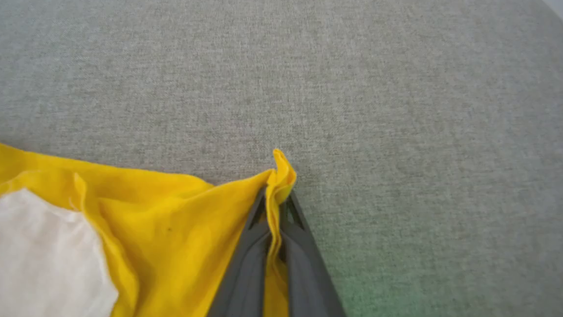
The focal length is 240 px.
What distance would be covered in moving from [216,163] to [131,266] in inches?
1.98

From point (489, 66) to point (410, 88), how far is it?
6.2cm

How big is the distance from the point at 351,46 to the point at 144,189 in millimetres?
134

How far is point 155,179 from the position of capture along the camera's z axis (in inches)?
3.88

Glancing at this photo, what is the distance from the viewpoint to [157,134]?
113 millimetres

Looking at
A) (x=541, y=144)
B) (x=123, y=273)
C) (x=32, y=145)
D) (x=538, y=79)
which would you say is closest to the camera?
(x=123, y=273)

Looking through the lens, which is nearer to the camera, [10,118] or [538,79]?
[10,118]

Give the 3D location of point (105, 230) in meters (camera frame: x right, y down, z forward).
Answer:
(-0.063, 0.026, 0.084)

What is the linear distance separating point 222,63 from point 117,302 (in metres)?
0.117

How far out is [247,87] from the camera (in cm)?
12.7

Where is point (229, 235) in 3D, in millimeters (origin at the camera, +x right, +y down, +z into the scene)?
(-20, 29, 89)

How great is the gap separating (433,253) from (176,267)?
0.339 ft

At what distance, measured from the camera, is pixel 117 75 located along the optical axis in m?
0.126

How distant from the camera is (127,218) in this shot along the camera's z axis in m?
0.087

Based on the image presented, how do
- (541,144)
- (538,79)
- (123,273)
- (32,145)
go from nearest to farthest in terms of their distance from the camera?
1. (123,273)
2. (32,145)
3. (541,144)
4. (538,79)

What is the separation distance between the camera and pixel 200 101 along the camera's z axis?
0.122 metres

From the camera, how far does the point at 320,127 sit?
12.0 centimetres

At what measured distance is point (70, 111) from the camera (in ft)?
0.381

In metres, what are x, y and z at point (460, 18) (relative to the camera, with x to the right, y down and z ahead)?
(0.124, -0.097, 0.166)

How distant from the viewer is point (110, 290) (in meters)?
0.077

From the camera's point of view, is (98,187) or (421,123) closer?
(98,187)
